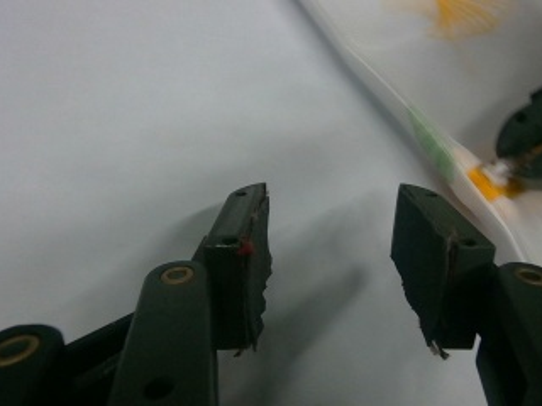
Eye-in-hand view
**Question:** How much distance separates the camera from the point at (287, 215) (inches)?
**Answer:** approx. 4.8 in

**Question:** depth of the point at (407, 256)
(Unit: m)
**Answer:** approx. 0.088 m

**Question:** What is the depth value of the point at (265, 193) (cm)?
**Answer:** approx. 9.6 cm

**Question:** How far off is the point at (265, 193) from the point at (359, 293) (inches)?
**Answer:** approx. 1.8 in

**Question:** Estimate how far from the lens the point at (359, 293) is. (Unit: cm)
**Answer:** approx. 11.4 cm

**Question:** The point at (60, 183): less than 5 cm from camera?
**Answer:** nope

